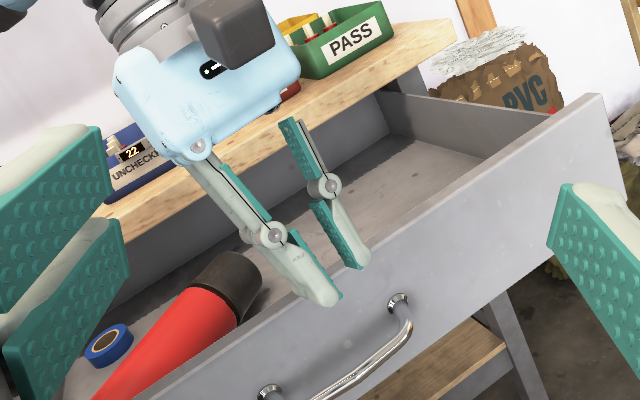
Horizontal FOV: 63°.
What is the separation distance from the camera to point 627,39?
5.795ft

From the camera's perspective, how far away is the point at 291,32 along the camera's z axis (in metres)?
1.04

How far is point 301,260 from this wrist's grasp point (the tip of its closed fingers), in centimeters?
14.7

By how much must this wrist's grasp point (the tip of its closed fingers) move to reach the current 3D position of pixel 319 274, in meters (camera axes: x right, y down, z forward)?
(-0.003, 0.036, 0.148)

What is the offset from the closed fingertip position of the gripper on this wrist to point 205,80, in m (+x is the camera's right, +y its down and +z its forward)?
(-0.059, -0.062, 0.121)

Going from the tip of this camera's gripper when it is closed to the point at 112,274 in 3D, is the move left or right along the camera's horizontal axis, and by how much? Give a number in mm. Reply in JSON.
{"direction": "left", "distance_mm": 57}

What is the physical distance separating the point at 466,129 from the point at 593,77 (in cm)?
133.2

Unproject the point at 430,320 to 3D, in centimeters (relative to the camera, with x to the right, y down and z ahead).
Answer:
(9.7, 10.6, 45.8)

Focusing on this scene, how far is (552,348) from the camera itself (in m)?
1.30

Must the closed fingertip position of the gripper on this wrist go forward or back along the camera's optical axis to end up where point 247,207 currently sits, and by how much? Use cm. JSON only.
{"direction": "forward", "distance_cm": 13.4}

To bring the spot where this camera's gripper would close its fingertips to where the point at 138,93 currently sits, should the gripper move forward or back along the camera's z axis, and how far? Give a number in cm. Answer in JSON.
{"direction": "forward", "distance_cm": 11.1}

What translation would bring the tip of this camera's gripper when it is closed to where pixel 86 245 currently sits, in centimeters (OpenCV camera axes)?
(-6.0, 0.7, -0.6)

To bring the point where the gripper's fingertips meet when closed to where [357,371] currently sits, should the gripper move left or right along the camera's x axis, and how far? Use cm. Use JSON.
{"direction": "right", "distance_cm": 2.5}

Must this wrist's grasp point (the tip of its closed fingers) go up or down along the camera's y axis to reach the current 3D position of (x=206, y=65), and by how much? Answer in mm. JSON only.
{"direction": "up", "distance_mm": 69}

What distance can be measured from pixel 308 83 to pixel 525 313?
982 mm

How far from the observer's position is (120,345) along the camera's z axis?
2.245ft

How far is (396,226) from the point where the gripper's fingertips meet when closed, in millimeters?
303

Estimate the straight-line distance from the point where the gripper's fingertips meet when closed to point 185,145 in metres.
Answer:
0.14

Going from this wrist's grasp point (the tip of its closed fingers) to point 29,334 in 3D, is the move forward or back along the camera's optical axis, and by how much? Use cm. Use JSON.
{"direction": "back", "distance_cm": 3.2}

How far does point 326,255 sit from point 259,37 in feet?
1.56
